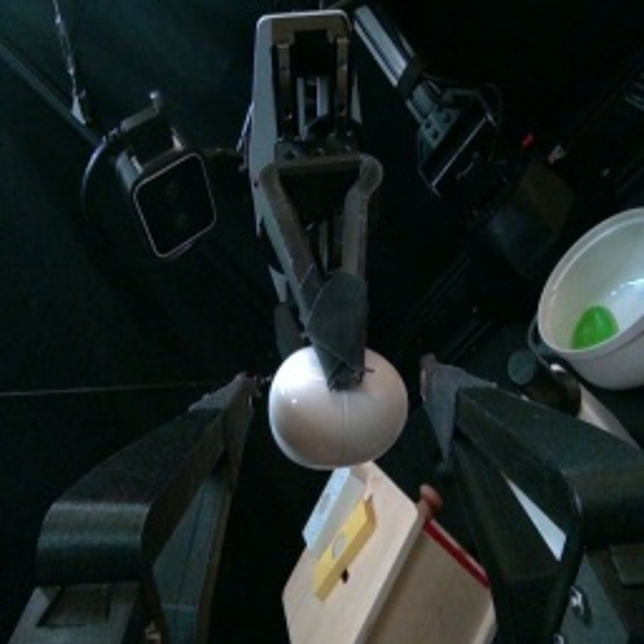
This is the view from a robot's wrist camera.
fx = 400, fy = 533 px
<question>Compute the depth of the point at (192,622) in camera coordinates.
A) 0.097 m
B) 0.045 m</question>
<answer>A) 0.097 m</answer>
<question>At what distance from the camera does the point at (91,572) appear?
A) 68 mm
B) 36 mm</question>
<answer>A) 68 mm</answer>
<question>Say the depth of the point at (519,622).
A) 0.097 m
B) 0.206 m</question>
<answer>A) 0.097 m</answer>
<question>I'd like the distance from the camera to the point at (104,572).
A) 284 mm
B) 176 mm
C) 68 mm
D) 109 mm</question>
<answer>C) 68 mm</answer>
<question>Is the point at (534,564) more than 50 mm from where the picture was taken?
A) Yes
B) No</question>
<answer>A) Yes</answer>
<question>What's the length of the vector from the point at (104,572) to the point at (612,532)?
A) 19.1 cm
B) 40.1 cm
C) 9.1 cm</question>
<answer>C) 9.1 cm</answer>
